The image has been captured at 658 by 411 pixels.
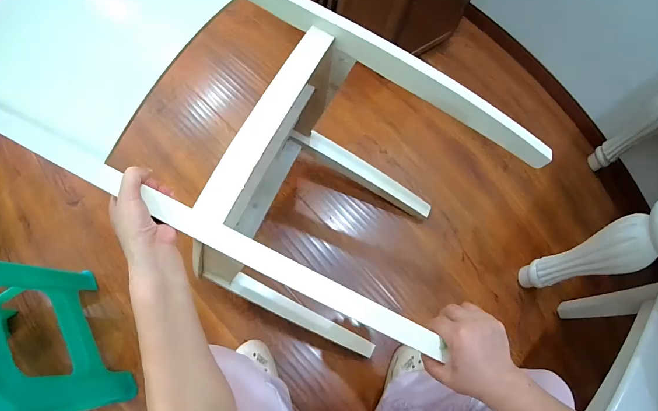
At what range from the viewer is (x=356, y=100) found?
1.005 m

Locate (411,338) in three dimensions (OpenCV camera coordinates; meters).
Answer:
(0.095, 0.142, 0.371)

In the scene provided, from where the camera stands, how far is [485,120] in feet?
1.723

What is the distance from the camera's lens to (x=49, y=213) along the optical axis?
78.4 cm

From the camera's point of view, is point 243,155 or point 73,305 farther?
point 73,305

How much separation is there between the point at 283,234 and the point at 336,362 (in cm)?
33.2

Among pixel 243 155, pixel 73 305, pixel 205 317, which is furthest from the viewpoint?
pixel 205 317

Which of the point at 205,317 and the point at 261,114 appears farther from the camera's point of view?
the point at 205,317

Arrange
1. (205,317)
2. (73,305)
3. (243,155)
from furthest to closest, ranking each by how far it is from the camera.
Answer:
1. (205,317)
2. (73,305)
3. (243,155)

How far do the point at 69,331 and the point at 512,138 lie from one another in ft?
2.901

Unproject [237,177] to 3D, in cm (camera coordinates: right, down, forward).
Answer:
(-10.3, -3.3, 39.8)

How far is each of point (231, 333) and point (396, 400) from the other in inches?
15.70

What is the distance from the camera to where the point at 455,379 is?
34.9cm

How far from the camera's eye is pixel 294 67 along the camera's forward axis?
462mm

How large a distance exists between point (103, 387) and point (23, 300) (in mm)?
419

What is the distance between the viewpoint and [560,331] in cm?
91.5

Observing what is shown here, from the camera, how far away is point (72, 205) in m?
0.813

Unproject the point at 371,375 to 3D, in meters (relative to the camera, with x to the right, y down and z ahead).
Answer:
(0.111, 0.391, 0.770)

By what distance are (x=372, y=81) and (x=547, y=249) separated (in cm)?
75.2

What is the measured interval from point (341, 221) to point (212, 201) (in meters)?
0.546

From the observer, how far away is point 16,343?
0.635m

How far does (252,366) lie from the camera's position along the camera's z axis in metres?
0.399
